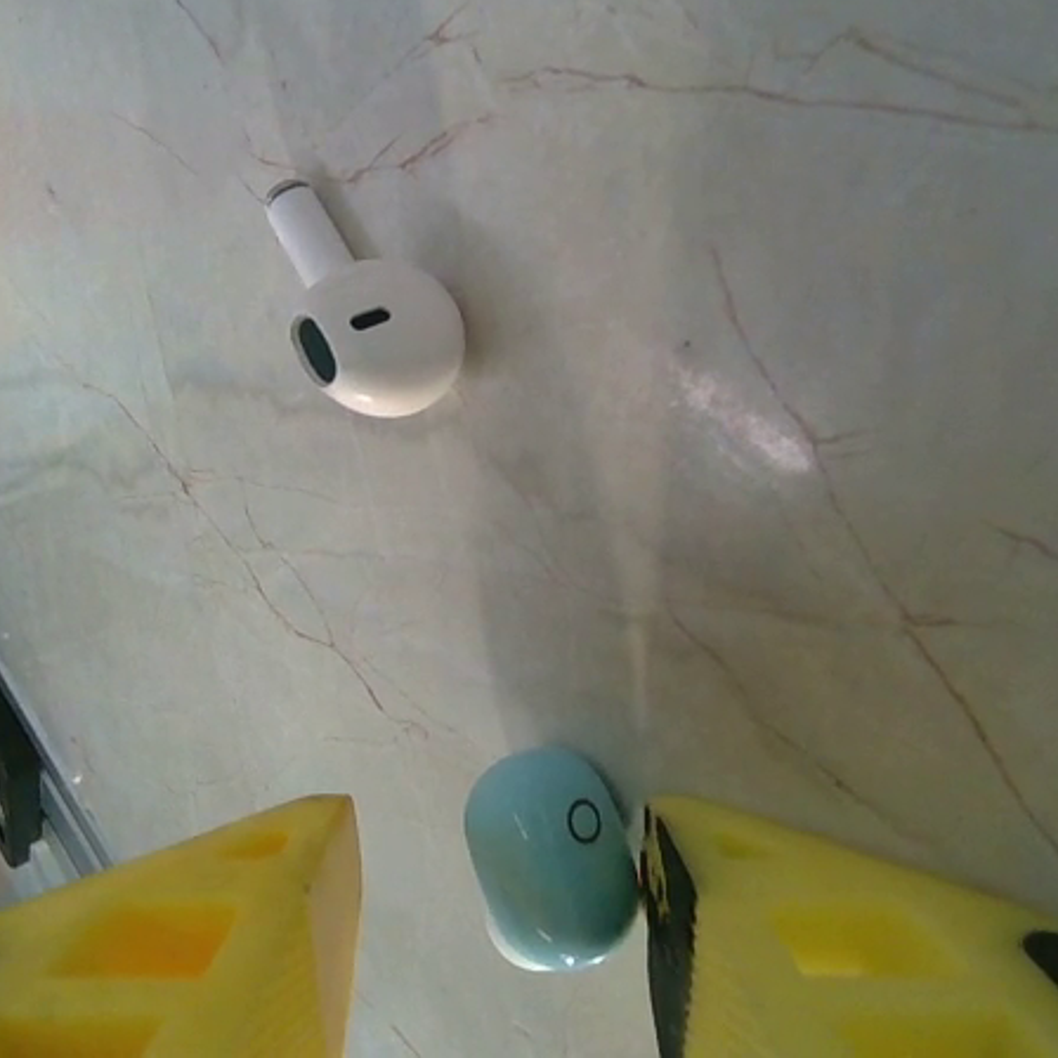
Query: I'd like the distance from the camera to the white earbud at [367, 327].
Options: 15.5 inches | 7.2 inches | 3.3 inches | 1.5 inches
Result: 3.3 inches
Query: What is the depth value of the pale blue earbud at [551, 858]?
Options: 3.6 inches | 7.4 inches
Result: 3.6 inches
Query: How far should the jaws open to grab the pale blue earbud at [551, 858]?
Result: 0.6 inches
